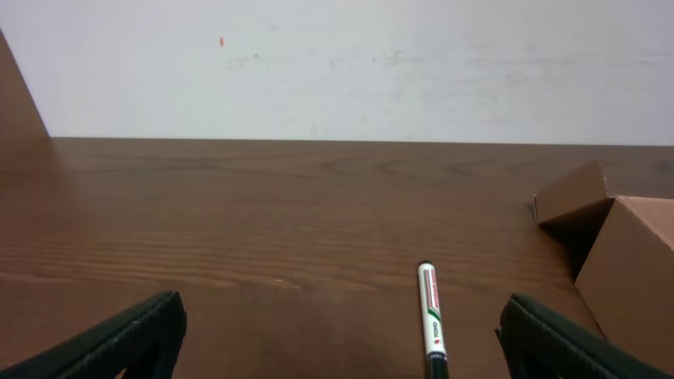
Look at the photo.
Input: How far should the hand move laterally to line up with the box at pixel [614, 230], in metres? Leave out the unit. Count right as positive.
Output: 0.219
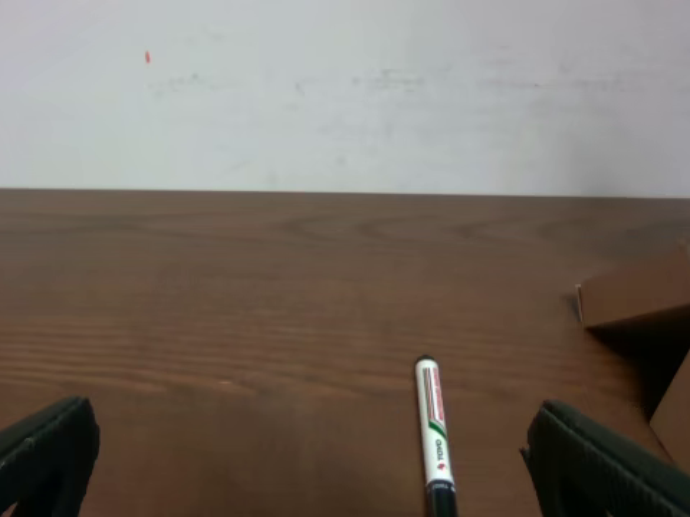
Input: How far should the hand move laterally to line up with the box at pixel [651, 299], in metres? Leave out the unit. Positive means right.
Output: 0.222
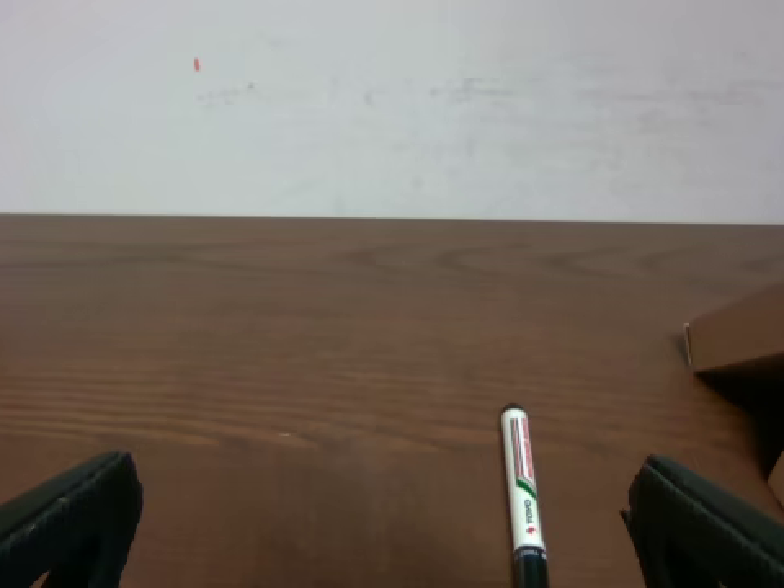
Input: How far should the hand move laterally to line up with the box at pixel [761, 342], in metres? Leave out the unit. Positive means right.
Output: 0.222
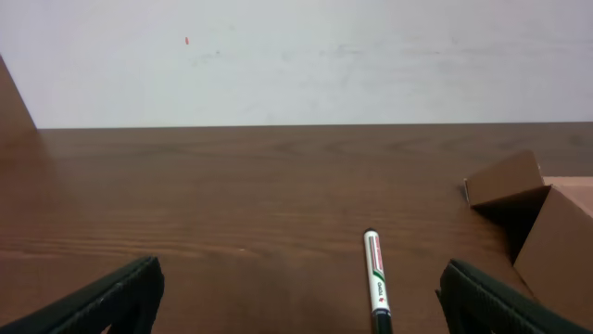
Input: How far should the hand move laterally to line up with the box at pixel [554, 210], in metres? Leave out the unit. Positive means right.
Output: 0.209
